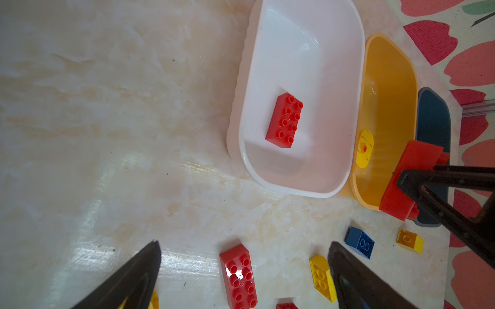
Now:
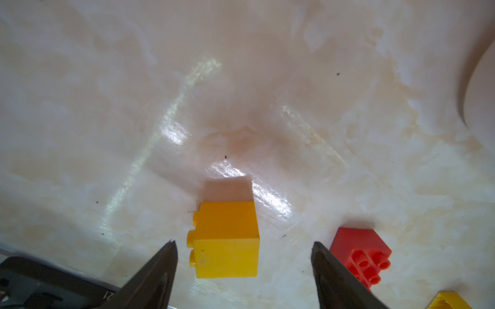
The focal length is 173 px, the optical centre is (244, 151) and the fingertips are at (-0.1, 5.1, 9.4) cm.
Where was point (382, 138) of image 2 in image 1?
[210, 191]
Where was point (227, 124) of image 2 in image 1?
[107, 228]
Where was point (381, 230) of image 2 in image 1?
[246, 241]
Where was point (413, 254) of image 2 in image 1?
[276, 244]
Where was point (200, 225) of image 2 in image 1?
out of view
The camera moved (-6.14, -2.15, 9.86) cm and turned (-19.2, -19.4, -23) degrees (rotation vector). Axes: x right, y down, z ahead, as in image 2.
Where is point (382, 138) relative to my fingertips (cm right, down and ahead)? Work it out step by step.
Same point in image 1: (210, 191)
Lens distortion: small
Corrected for the turn = (210, 191) rotated by (19.2, 19.4, 23) degrees = (267, 129)
Parallax in x = 267 - 382 = -115 px
Pixels from centre = 267 - 244 = 23 px
Depth = (focal length × move right - pixels from centre × move ahead) / parallax = (173 × (-6.14) - 23 × 9.86) / (-115) = (-1062.22 - 226.78) / (-115) = -1289 / (-115) = 11.2 cm
Right of the camera = (x - centre x) × depth / focal length = (382 - 244) × 11.2 / 173 = 8.9 cm
Down from the camera = (y - centre y) × depth / focal length = (138 - 151) × 11.2 / 173 = -0.8 cm
Offset = (right, down, depth) - fingertips = (8.9, -0.8, 11.2) - (-0.1, 5.1, 9.4) = (9.0, -5.9, 1.8) cm
Between the fingers? no
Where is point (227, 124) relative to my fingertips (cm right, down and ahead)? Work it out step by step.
Same point in image 1: (107, 228)
Lens distortion: small
Corrected for the turn = (107, 228) rotated by (19.2, 19.4, 23) degrees = (183, 123)
Parallax in x = 183 - 227 = -44 px
Pixels from centre = 183 - 244 = -61 px
Depth = (focal length × move right - pixels from centre × move ahead) / parallax = (173 × (-6.14) - (-61) × 9.86) / (-44) = (-1062.22 - (-601.46)) / (-44) = -460.76 / (-44) = 10.5 cm
Right of the camera = (x - centre x) × depth / focal length = (227 - 244) × 10.5 / 173 = -1.0 cm
Down from the camera = (y - centre y) × depth / focal length = (124 - 151) × 10.5 / 173 = -1.6 cm
Offset = (right, down, depth) - fingertips = (-1.0, -1.6, 10.5) - (-0.1, 5.1, 9.4) = (-0.9, -6.7, 1.1) cm
Between the fingers? no
